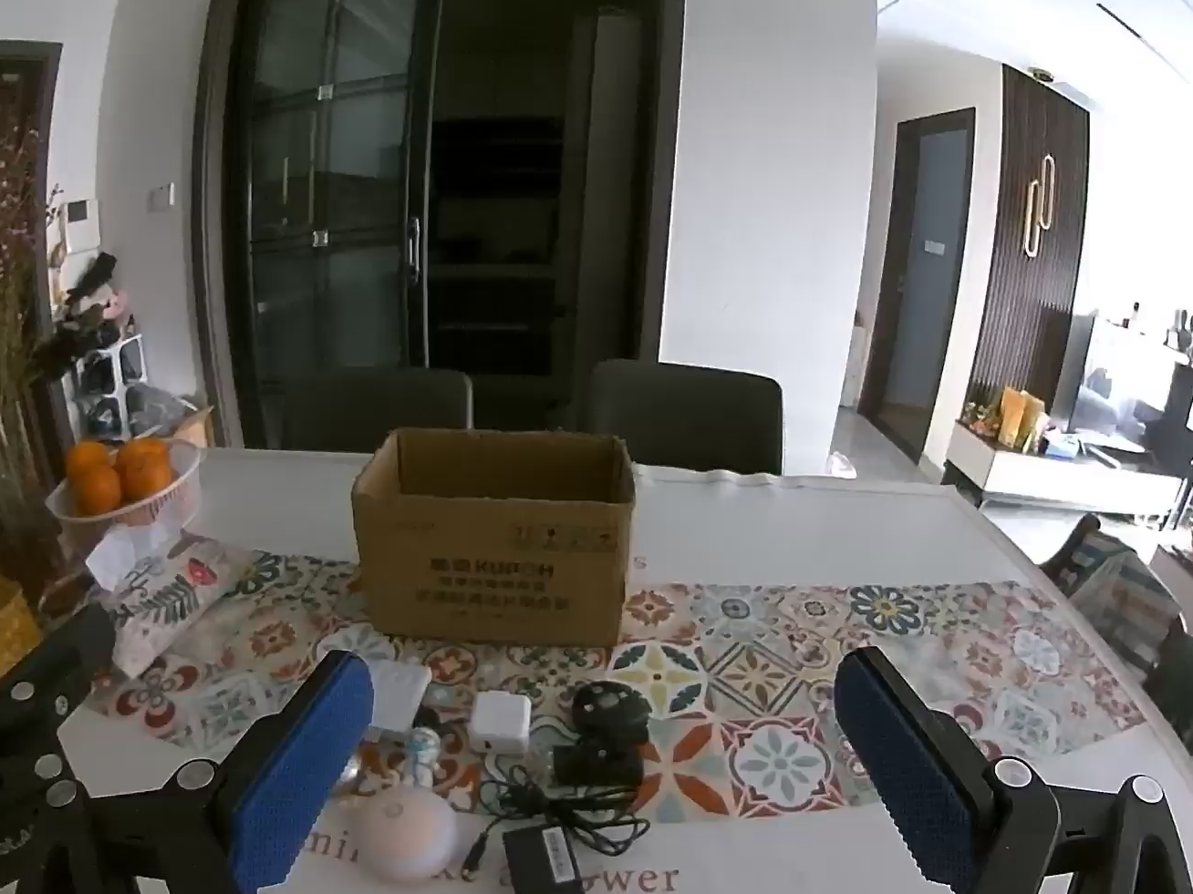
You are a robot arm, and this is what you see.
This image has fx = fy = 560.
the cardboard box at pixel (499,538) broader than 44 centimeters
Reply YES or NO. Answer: NO
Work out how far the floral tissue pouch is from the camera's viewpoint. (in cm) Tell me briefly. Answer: The floral tissue pouch sits about 42.4 centimeters away.
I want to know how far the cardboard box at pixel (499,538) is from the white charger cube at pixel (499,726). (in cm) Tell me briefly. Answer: About 14.7 centimeters apart.
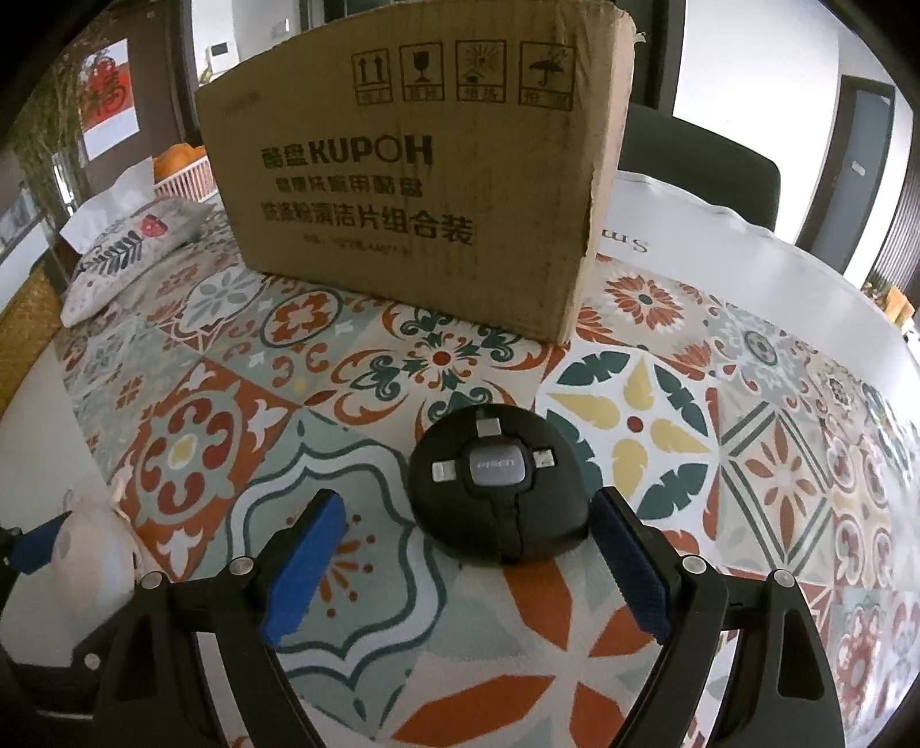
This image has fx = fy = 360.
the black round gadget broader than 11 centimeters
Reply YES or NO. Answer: NO
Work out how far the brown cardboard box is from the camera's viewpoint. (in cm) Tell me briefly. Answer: The brown cardboard box sits about 11.0 centimeters away.
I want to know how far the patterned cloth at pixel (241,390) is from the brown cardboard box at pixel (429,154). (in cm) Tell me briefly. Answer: About 13.9 centimeters apart.
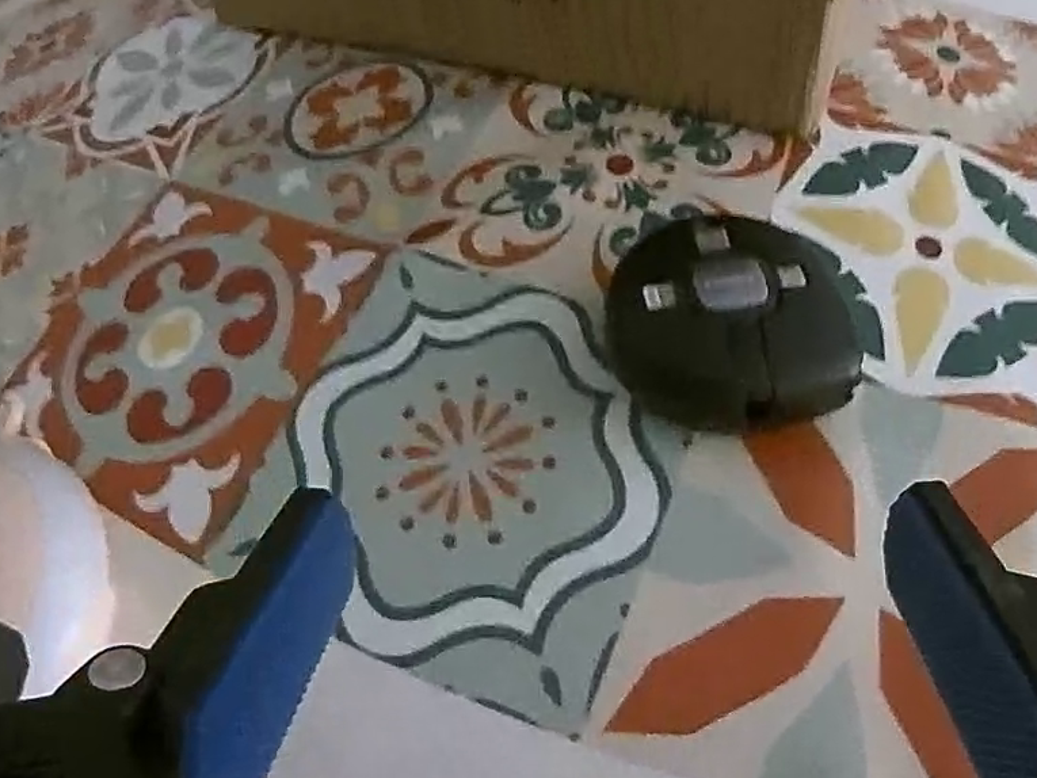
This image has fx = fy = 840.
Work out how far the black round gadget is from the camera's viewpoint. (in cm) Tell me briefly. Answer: The black round gadget sits about 17.5 centimeters away.
